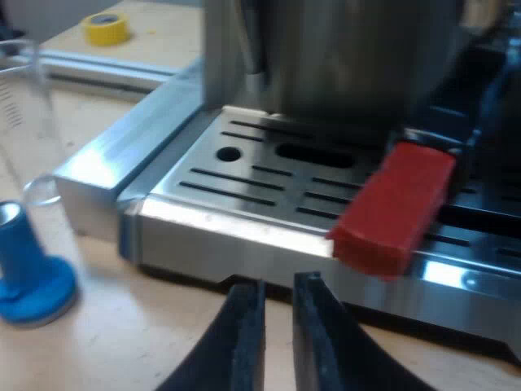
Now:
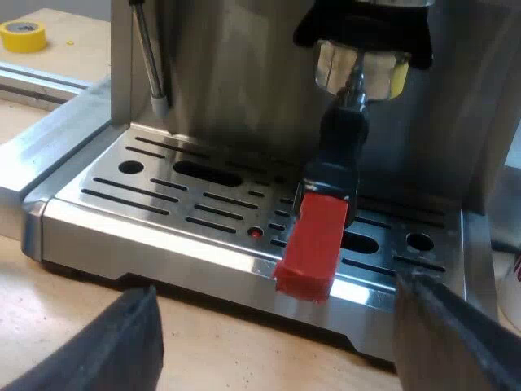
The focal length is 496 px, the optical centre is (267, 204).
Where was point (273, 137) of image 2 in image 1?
[391, 106]
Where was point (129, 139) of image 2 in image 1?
[224, 124]
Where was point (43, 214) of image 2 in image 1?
[139, 213]
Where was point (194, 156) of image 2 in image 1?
[296, 137]
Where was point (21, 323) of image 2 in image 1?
[122, 335]
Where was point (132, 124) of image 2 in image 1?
[225, 107]
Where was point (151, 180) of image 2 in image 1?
[251, 167]
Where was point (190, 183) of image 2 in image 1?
[295, 168]
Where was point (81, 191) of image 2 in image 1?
[178, 184]
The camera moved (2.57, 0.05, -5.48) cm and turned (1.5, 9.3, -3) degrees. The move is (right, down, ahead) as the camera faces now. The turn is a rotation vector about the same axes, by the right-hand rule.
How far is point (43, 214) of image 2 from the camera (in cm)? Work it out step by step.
Match in image 1: (139, 213)
Lens distortion: small
With the camera's turn undone = (139, 213) rotated by (-1.5, -9.3, 3) degrees = (48, 218)
Disparity in x = 48 - 43 = 5 px, too small to triangulate
Depth ≈ 33.7 cm
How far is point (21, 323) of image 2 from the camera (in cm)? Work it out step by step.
Match in image 1: (122, 335)
Lens distortion: small
With the camera's turn undone = (122, 335) rotated by (-1.5, -9.3, 3) degrees = (20, 348)
Disparity in y = 348 - 323 = 25 px
Pixels from centre = 348 - 204 = 144 px
Depth = (focal length · move down - pixels from centre · move ahead) / disparity = (496 · 0.05 - 144 · (-5.48)) / 25 = (24.8 - (-789.12)) / 25 = 813.92 / 25 = 32.6 cm
